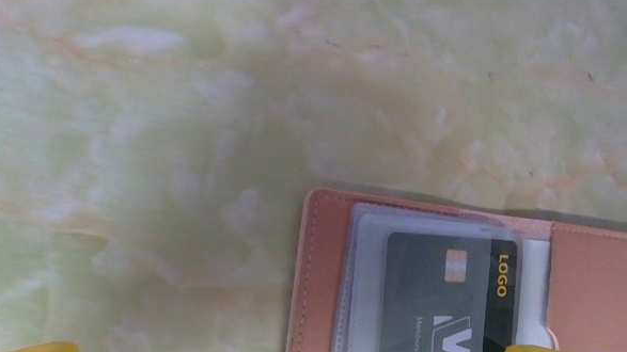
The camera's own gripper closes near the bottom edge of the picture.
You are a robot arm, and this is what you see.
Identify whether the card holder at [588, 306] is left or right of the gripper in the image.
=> Right.
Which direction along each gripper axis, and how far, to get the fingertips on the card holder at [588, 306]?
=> 122 millimeters right, then 46 millimeters down, then 63 millimeters forward.
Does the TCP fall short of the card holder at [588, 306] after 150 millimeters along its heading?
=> Nope.
